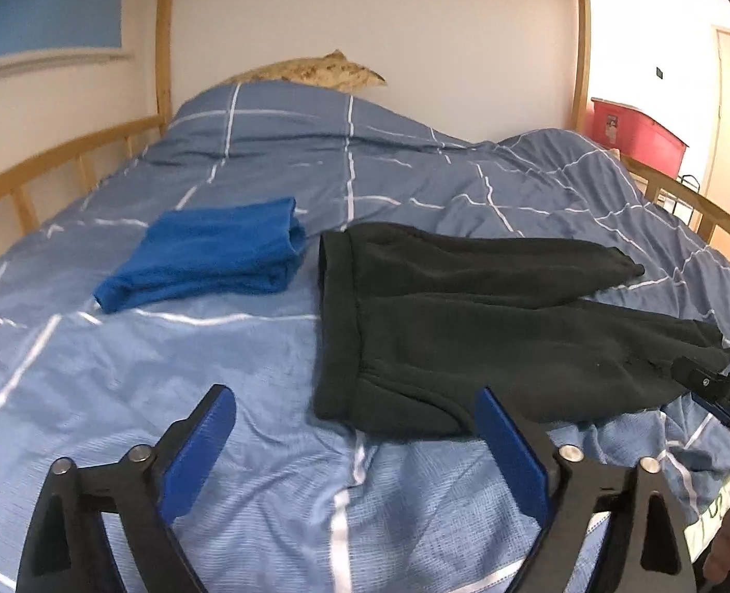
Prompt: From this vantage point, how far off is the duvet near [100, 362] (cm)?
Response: 19.9 cm

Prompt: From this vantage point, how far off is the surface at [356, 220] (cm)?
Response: 48.5 cm

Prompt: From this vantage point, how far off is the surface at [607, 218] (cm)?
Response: 63.0 cm

